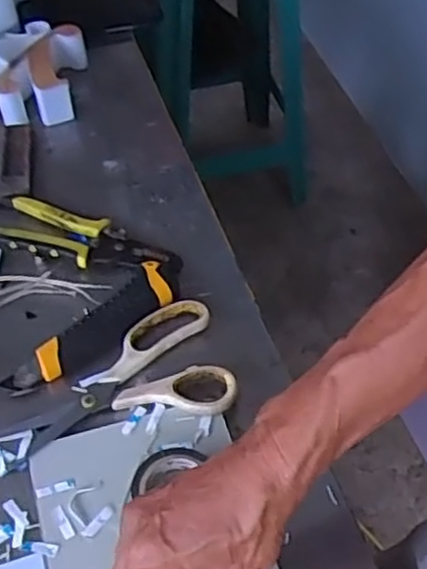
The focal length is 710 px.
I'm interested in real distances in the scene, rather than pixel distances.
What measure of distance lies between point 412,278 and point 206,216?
324 mm

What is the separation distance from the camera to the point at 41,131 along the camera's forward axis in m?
0.745

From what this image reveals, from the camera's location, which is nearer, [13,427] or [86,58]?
[13,427]

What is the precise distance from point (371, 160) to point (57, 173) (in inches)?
51.82

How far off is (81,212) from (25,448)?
0.771ft

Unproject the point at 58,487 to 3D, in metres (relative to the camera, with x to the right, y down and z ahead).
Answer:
(-0.105, 0.138, 0.481)

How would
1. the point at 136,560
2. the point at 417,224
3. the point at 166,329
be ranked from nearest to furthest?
the point at 136,560 → the point at 166,329 → the point at 417,224

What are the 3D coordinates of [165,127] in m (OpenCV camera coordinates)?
(-0.049, -0.162, 0.759)

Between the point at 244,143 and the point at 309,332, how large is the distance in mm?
795

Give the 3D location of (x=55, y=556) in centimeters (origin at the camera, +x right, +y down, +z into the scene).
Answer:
(-10.2, 17.4, 44.9)

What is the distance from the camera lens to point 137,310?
571mm

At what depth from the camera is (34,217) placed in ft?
2.135

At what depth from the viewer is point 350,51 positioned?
6.111ft

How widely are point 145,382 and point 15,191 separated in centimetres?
24.5

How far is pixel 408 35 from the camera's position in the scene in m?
1.727

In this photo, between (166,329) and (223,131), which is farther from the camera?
(223,131)

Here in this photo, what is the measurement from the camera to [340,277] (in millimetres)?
1649

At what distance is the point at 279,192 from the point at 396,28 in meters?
0.473

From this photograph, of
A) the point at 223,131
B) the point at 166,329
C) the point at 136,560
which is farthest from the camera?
the point at 223,131

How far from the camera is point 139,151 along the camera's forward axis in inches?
28.61

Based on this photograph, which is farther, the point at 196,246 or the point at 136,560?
the point at 196,246

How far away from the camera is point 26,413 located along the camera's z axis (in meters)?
0.522

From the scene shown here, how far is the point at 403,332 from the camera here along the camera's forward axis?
35.4 centimetres
